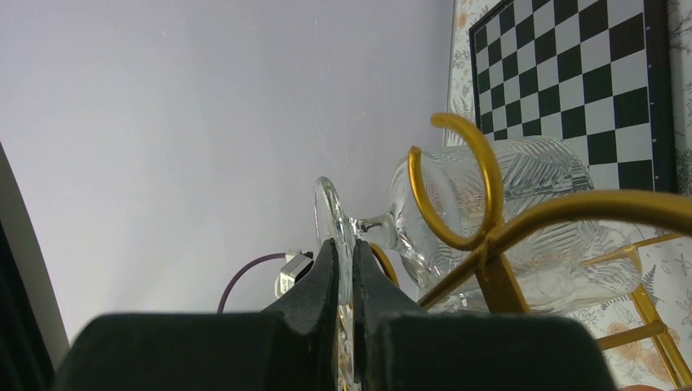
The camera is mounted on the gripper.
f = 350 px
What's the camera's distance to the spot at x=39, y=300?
~214.5cm
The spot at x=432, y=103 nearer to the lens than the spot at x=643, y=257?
no
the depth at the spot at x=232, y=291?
~91.0cm
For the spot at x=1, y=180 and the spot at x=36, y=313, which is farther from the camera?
the spot at x=36, y=313
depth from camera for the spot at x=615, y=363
~41.8cm
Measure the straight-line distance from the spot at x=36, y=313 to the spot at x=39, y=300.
~8.7cm
